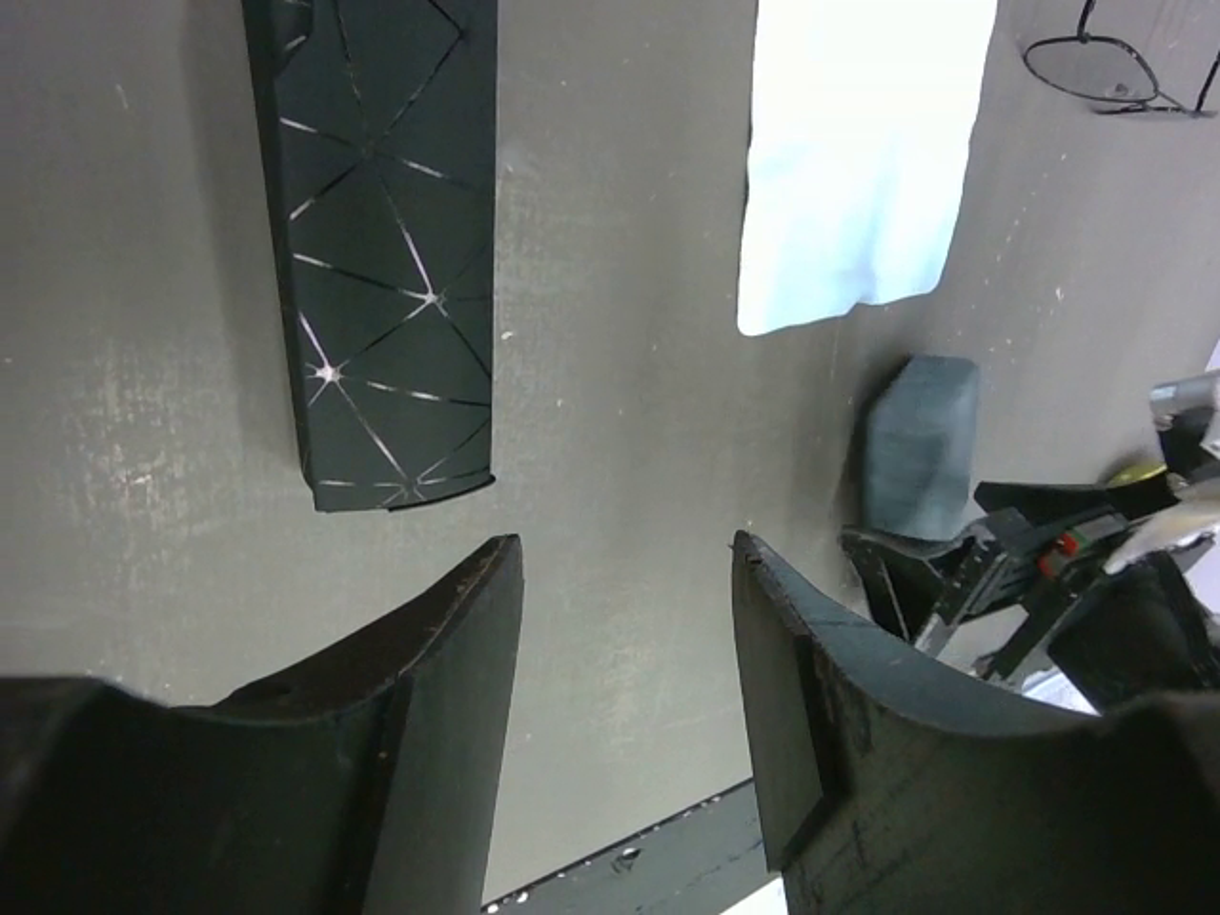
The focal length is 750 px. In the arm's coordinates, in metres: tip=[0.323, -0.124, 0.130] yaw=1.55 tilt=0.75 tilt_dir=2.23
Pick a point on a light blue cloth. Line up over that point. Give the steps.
Light blue cloth: pixel (866, 84)
Spot straight below the gripper: (455, 428)
Gap right in the image ≈ 0.196 m
Gap up in the image ≈ 0.091 m
Image right, in the arm's axes = (cos(yaw), sin(yaw)) = (cos(1.55), sin(1.55)) = (0.021, 1.000)
Image up, in the arm's axes = (-sin(yaw), cos(yaw)) = (-1.000, 0.021)
Move = gap right × image right + gap up × image up = 0.196 × (0.021, 1.000) + 0.091 × (-1.000, 0.021) = (-0.087, 0.198) m
Goal = tip + move = (0.323, -0.124) + (-0.087, 0.198) = (0.236, 0.074) m
Distance to move = √((-0.087)² + 0.198²) = 0.216 m
Lined up before moving (within 0.02 m)? 0.216 ≥ 0.02, so no
